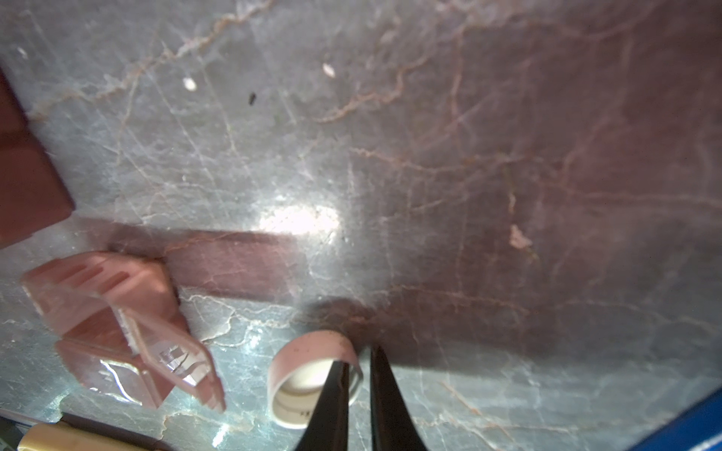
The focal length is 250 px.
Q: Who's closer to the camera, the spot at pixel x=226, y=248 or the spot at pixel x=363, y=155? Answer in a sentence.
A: The spot at pixel x=363, y=155 is nearer.
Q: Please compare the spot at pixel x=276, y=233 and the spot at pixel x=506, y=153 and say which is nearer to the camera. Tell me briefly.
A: Looks like the spot at pixel x=506, y=153.
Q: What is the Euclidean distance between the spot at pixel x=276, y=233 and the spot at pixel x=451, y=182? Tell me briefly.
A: 0.05 meters or so.
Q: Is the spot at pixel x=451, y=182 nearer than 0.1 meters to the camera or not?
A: Yes
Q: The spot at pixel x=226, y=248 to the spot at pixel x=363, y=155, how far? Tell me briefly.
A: Estimated: 0.06 meters.
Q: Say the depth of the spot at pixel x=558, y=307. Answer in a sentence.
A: It's about 0.07 meters away.
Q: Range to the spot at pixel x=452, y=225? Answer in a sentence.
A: The depth is 0.07 meters.
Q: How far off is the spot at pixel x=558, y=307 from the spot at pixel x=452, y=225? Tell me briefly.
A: Roughly 0.04 meters.
